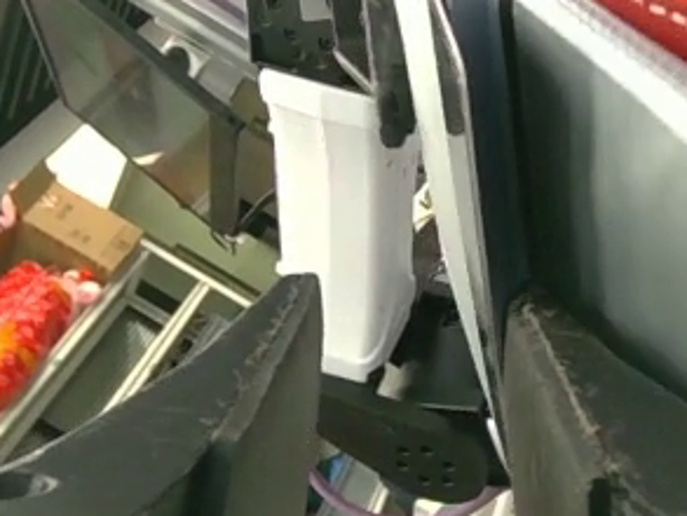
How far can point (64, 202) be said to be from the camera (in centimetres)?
443.1

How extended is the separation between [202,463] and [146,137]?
2.576 ft

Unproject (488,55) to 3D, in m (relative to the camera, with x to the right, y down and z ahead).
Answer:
(0.018, -0.025, 0.124)

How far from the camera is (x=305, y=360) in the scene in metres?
0.121

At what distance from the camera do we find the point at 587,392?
0.096m

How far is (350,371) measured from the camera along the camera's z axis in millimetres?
490

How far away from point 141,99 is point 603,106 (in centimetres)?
68.6

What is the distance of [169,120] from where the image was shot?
0.741 m

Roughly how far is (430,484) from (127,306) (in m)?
4.150

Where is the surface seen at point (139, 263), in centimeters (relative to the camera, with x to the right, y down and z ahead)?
(-86.6, 1.7, 447.3)

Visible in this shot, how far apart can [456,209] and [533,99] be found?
0.025 meters

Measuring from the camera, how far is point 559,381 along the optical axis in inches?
3.92

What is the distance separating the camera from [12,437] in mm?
4039

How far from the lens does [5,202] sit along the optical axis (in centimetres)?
441.0

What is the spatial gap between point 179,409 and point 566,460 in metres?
0.035

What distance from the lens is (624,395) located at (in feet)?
0.310

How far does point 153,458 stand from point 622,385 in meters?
0.044

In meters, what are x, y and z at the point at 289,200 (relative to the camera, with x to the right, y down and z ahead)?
(-0.022, -0.025, 0.429)
